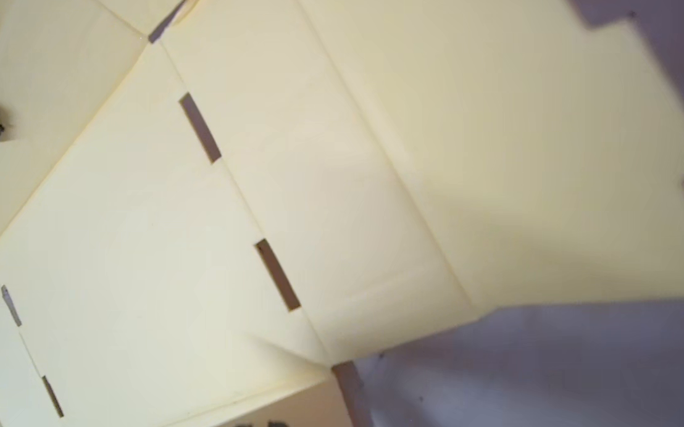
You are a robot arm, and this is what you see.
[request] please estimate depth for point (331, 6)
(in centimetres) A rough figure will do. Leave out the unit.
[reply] 9
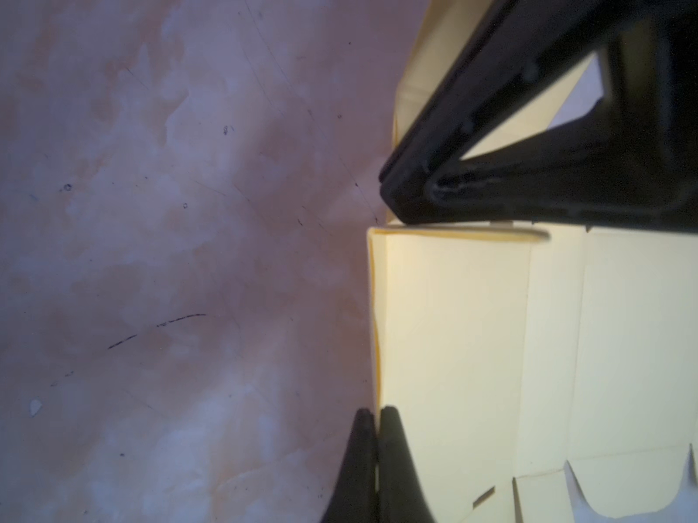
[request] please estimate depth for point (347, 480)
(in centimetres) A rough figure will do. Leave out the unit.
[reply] 7
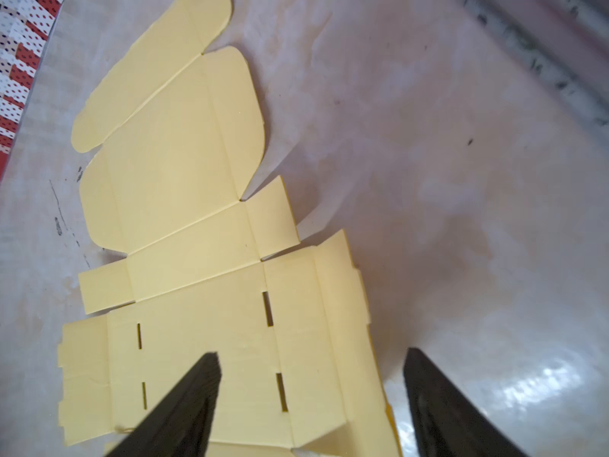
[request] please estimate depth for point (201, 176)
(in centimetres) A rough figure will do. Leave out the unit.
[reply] 19
